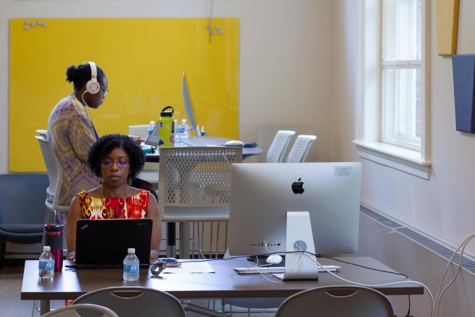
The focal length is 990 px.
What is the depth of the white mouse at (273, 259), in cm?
400.9
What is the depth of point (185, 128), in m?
7.74
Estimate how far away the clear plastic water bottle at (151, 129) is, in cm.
792.2
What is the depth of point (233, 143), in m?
6.53
